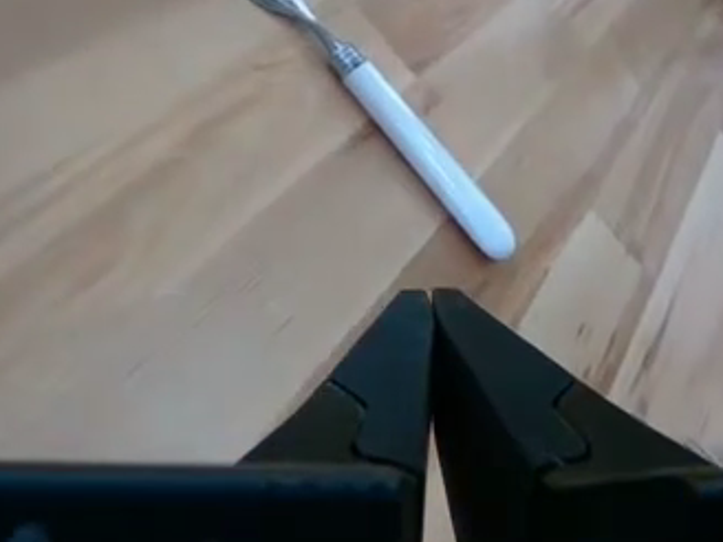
Give the fingertip-relative position of the white-handled fork, gripper frame. Measure in centimeters.
Left 1.2 centimeters, up 0.4 centimeters, forward 15.1 centimeters.
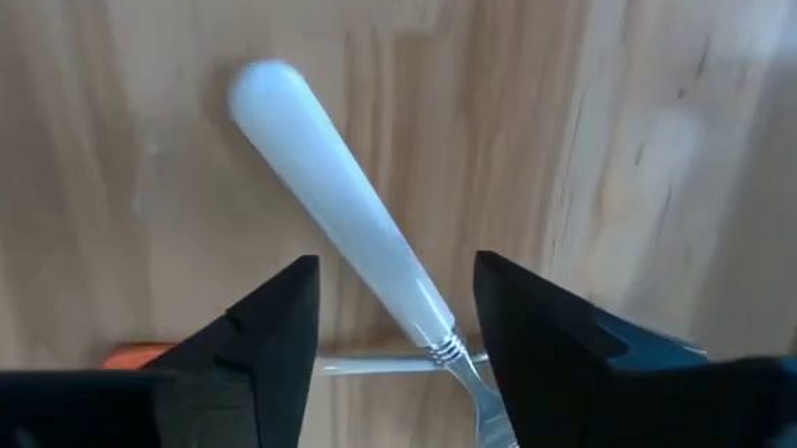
Give the fingertip-relative position of the white fork handle at (334,209), gripper frame. Measure in centimeters.
Left 1.6 centimeters, up 1.2 centimeters, forward 1.0 centimeters.
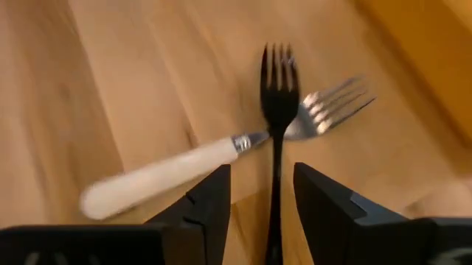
Give the fingertip-relative position of the white-handled fork at (163,177), gripper frame. Measure in centimeters.
Left 5.1 centimeters, down 1.0 centimeters, forward 1.3 centimeters.
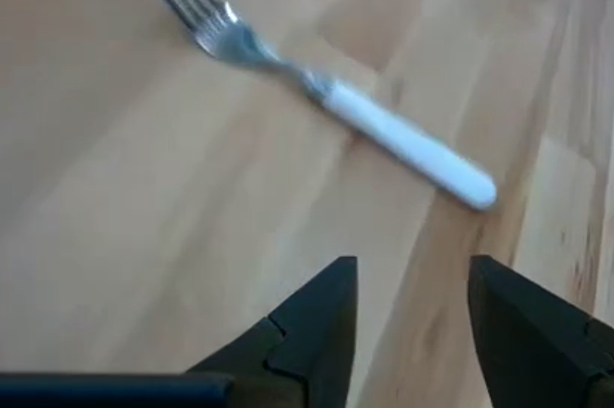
Give the fingertip-relative position of the white-handled fork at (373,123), gripper frame. Measure in centimeters.
Left 1.2 centimeters, up 1.4 centimeters, forward 10.5 centimeters.
